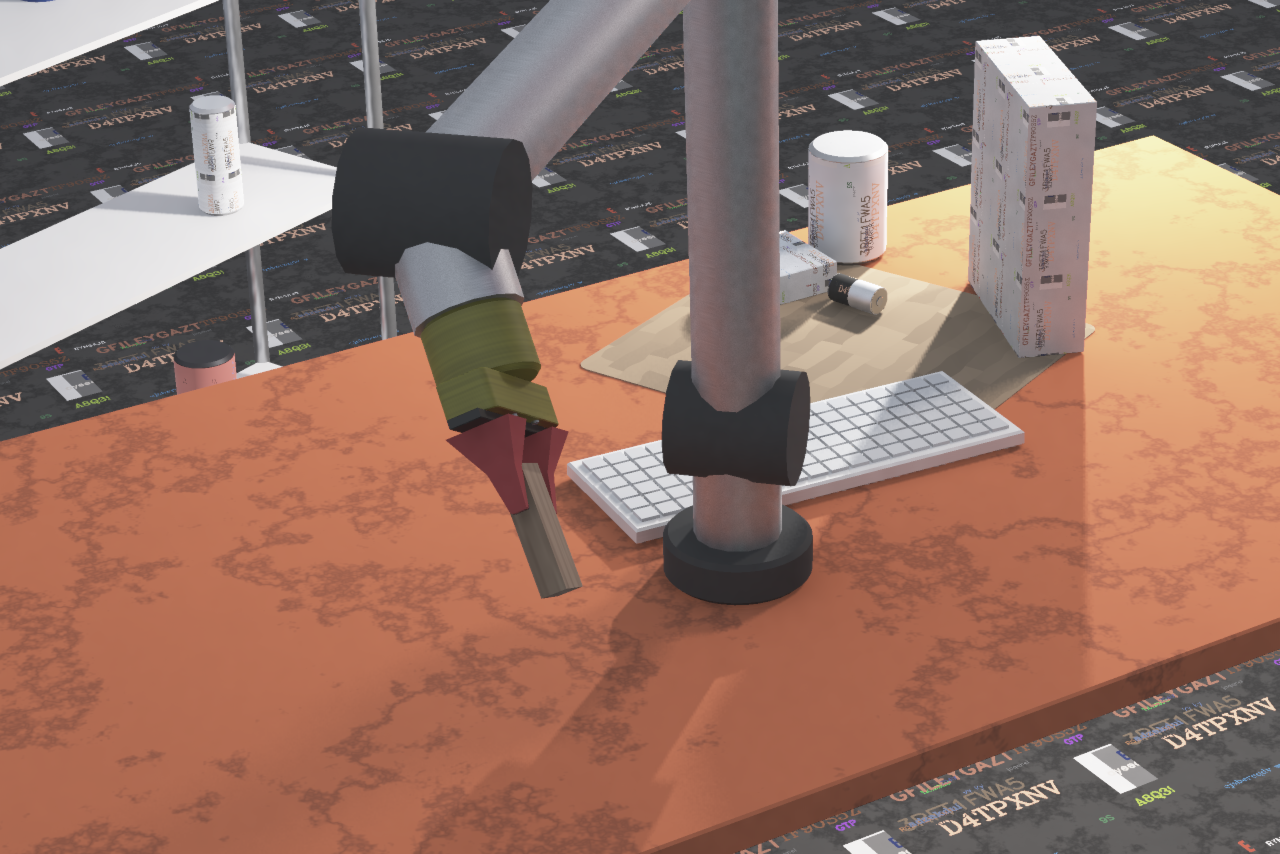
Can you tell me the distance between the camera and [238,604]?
225.1 centimetres

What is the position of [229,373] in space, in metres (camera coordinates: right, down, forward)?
(-0.500, -0.065, 3.597)

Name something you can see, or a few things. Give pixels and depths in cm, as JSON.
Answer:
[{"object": "box", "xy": [1031, 195], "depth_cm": 252.8}, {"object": "battery", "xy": [857, 294], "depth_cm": 267.9}]

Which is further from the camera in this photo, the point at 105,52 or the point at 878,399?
the point at 105,52

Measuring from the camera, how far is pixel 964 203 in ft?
9.558

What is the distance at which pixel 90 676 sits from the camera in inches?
85.16

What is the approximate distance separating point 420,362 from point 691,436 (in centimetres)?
49.4

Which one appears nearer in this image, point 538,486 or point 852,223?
point 538,486

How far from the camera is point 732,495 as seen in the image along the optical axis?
2214 millimetres

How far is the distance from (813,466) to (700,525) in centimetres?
18.0

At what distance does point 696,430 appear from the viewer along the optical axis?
86.10 inches

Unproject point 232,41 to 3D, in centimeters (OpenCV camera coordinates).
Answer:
(-50.0, -47.3, 362.3)

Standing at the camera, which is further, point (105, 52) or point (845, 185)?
point (105, 52)

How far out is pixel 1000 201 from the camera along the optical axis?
2607 millimetres

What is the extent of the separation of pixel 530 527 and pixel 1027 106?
3.161 feet

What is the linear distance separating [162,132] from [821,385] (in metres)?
3.080

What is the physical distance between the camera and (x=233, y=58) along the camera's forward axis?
11.921 feet

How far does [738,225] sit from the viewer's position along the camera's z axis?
210.7 cm
